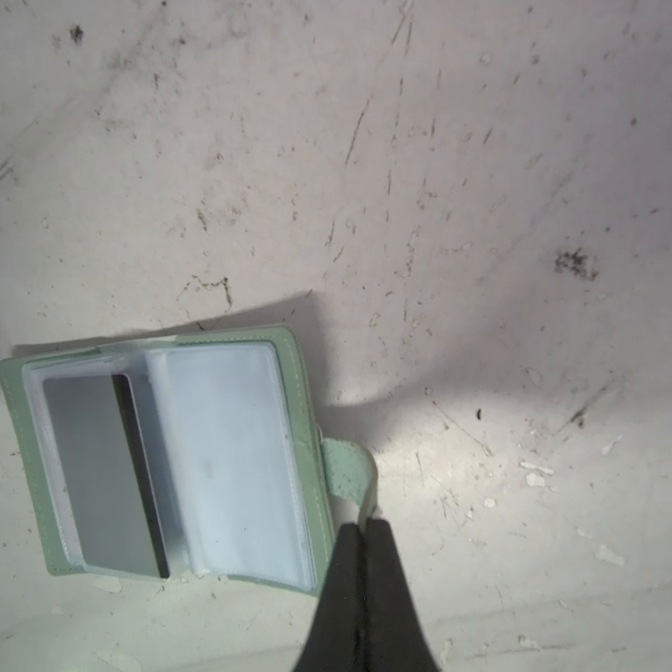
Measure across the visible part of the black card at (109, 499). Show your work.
Real size ≈ 8.5 cm
Edges: (84, 377), (124, 570)
Size in pixels = √((124 - 84)² + (570 - 377)²) = 197 px
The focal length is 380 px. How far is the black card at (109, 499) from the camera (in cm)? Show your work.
Depth = focal length × real size / size in pixels = 380 × 8.5 / 197 = 16.4 cm
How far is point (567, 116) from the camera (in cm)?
11.4
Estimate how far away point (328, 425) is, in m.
0.150
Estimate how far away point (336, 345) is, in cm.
14.4
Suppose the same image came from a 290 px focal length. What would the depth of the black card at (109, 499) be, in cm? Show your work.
Depth = focal length × real size / size in pixels = 290 × 8.5 / 197 = 12.5 cm
